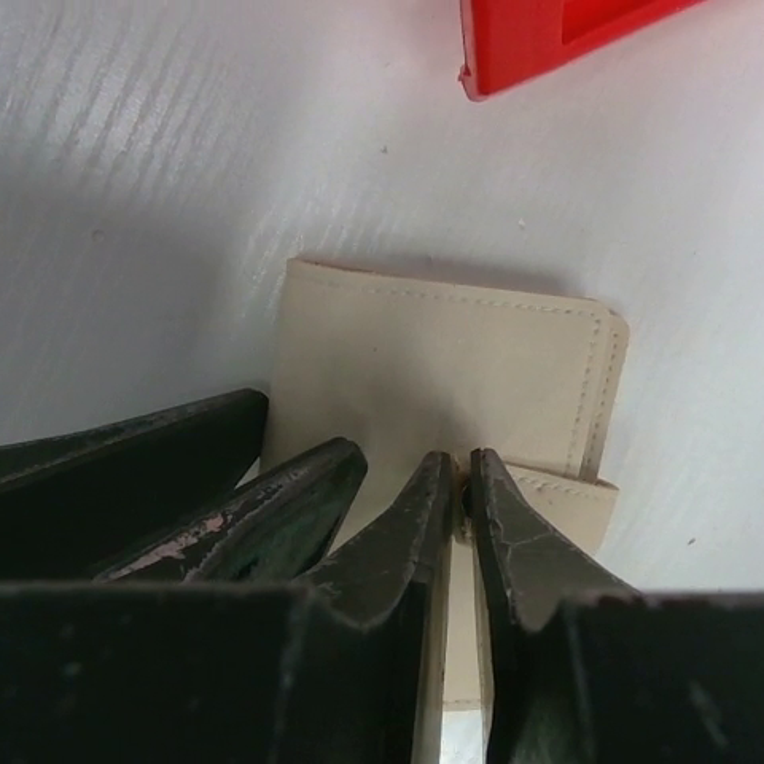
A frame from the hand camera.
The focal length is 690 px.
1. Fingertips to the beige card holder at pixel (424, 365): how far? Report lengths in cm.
2.2 centimeters.
